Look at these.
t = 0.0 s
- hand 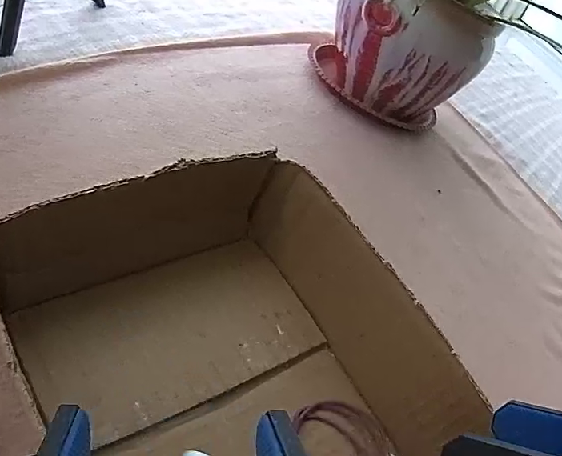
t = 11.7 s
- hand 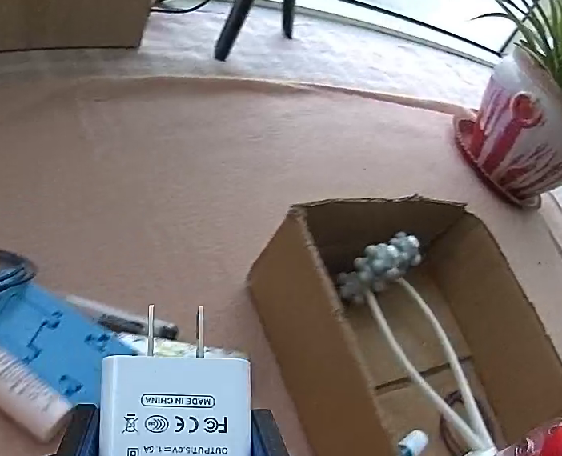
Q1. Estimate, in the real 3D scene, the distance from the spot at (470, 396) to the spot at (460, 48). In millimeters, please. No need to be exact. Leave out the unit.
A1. 800

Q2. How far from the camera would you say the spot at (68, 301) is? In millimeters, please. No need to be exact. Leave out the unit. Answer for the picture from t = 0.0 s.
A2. 222

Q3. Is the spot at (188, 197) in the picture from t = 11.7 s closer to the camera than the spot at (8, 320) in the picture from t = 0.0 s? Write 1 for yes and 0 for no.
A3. 0

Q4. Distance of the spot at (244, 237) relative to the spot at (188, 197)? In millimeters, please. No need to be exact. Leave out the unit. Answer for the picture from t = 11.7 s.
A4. 44

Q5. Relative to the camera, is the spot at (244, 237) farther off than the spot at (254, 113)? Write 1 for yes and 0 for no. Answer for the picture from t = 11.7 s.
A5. 0

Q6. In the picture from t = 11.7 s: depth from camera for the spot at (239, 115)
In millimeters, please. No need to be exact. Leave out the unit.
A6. 396

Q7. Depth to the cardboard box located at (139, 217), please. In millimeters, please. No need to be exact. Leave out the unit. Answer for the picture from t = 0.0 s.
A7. 225

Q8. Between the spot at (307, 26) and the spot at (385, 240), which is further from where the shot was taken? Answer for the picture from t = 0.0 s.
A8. spot at (307, 26)

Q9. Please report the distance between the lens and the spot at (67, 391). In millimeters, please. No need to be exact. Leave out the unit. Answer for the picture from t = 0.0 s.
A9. 193

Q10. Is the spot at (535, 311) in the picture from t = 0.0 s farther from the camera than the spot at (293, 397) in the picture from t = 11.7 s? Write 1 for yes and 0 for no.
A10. 1

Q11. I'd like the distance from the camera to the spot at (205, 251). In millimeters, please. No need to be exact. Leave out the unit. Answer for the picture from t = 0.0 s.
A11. 276

